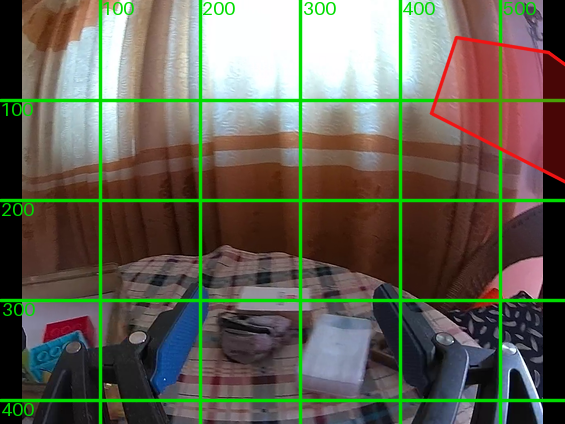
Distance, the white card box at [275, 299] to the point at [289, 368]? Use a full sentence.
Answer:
Going straight from the white card box at [275, 299] to the point at [289, 368] covers 79 mm.
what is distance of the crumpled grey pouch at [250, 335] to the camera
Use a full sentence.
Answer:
The distance between the lens and the crumpled grey pouch at [250, 335] is 196 mm.
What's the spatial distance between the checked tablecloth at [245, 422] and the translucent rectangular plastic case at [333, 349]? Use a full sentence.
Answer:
In the real scene, the checked tablecloth at [245, 422] and the translucent rectangular plastic case at [333, 349] are separated by 95 mm, point to point.
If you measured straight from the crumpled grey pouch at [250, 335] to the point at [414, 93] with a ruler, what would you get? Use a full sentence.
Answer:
The distance of the crumpled grey pouch at [250, 335] from the point at [414, 93] is about 533 mm.
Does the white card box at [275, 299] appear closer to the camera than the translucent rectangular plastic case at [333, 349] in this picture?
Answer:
No.
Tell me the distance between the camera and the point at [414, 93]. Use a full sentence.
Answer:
Looking through the camera, the point at [414, 93] is about 435 mm away.
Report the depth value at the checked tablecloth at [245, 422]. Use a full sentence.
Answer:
In this image, the depth of the checked tablecloth at [245, 422] is roughly 135 mm.
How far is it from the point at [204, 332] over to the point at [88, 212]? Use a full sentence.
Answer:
Between the point at [204, 332] and the point at [88, 212], the distance is 942 mm.
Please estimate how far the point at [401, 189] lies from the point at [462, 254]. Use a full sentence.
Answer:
The Euclidean distance from the point at [401, 189] to the point at [462, 254] measures 183 mm.
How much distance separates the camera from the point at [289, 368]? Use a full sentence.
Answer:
The image puts the point at [289, 368] at a depth of 189 mm.
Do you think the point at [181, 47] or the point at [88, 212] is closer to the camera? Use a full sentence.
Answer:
Of the point at [181, 47] and the point at [88, 212], the one in front from the camera's view is the point at [181, 47].
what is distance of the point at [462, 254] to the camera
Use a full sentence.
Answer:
From where the picture was taken, the point at [462, 254] is about 372 mm away.
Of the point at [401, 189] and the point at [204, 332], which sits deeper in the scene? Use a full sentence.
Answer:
For the point at [401, 189] versus the point at [204, 332], the deeper object is the point at [401, 189].
